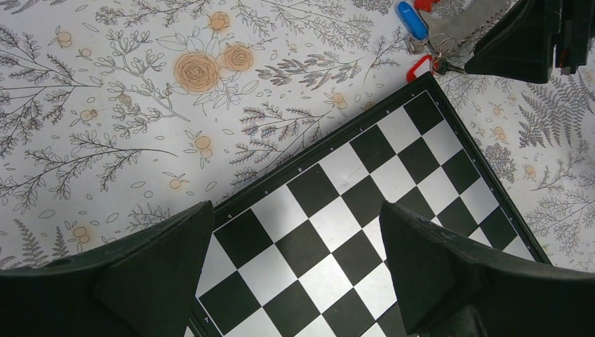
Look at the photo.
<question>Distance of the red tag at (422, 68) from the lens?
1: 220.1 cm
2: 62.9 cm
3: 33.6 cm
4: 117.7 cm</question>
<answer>3</answer>
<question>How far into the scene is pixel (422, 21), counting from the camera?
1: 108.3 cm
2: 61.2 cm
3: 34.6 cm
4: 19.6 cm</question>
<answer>3</answer>
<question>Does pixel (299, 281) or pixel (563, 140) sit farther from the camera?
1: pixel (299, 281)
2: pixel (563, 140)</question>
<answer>2</answer>
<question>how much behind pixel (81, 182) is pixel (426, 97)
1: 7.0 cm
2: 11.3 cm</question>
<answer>1</answer>
